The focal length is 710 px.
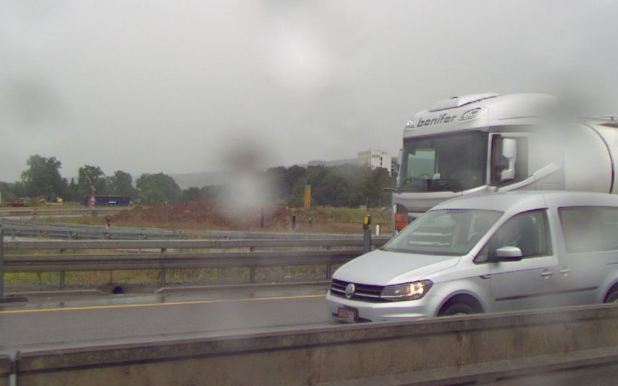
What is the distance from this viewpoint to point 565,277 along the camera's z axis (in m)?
8.35

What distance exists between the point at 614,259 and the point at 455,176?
4580mm

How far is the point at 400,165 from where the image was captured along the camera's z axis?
13493 millimetres

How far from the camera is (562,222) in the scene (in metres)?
8.39

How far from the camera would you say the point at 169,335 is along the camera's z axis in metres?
14.0

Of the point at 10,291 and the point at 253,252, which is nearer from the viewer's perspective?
the point at 10,291

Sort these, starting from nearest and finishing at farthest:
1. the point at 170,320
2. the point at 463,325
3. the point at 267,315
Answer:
the point at 463,325, the point at 170,320, the point at 267,315

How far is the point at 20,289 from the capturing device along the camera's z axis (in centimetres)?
1213

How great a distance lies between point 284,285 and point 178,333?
2.32m

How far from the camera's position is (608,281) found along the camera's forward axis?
8674mm

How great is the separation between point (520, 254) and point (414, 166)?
18.5ft

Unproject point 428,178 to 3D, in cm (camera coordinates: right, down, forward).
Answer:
(226, -26, 1353)

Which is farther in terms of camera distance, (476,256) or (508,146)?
(508,146)

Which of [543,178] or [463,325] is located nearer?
[463,325]

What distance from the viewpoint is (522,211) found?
828 cm

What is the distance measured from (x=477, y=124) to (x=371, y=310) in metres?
5.74

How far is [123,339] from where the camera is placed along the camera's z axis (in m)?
13.5

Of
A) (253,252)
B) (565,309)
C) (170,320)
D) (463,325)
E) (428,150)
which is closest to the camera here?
(463,325)

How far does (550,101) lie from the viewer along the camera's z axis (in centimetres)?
1295

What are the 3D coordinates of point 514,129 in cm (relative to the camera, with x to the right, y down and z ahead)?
(359, -107, 1249)

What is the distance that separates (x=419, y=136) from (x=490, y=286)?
619 cm

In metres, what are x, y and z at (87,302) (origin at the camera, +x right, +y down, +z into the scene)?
(-3.54, 1.68, 11.22)

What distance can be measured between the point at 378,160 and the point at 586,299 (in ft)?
21.7
